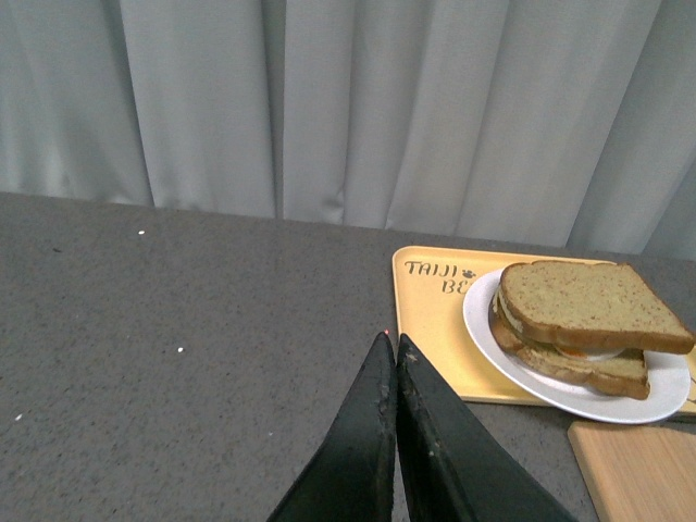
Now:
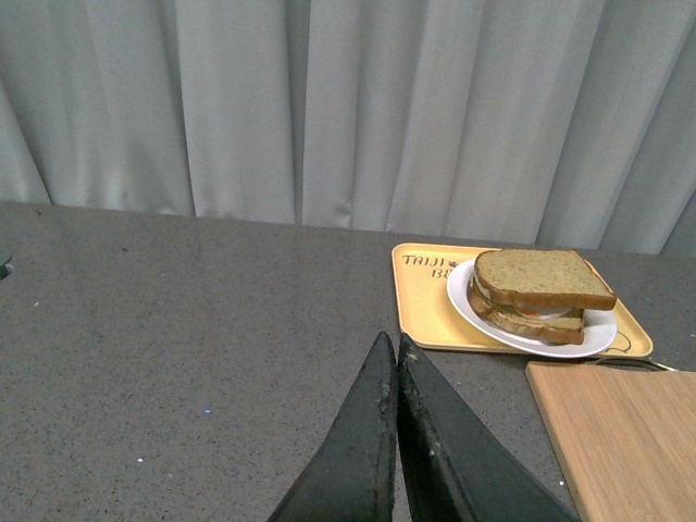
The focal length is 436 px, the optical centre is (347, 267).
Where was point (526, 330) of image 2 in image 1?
[569, 374]
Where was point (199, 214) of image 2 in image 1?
[158, 204]
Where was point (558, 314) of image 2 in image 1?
[611, 355]
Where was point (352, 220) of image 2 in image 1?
[345, 214]
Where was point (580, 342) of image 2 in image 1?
[643, 396]
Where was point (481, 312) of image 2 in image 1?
[507, 347]
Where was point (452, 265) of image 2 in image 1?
[468, 276]
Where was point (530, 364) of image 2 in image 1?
[575, 426]
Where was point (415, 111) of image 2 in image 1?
[427, 79]
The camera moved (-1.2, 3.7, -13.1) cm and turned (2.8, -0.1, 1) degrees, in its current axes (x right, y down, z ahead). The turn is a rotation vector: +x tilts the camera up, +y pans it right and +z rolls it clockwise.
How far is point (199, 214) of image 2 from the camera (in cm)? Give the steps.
Match in image 1: (158, 204)
Lens distortion: small
With the camera's turn undone = (158, 204) rotated by (-2.8, 0.1, -1) degrees = (159, 229)
Parallax in x = 159 - 199 = -40 px
Pixels from centre = 159 - 347 = -188 px
Depth = (focal length · move right - pixels from centre · move ahead) / parallax = (436 · (-1.2) - (-188) · (-13.1)) / (-40) = (-523.2 - 2462.8) / (-40) = -2986 / (-40) = 74.7 cm
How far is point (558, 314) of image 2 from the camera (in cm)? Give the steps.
Match in image 1: (611, 355)
Lens distortion: small
With the camera's turn undone = (611, 355) rotated by (-2.8, 0.1, -1) degrees = (617, 373)
Parallax in x = 617 - 558 = 59 px
Pixels from centre = 617 - 347 = 270 px
Depth = (focal length · move right - pixels from centre · move ahead) / parallax = (436 · (-1.2) - 270 · (-13.1)) / 59 = (-523.2 - (-3537)) / 59 = 3013.8 / 59 = 51.1 cm
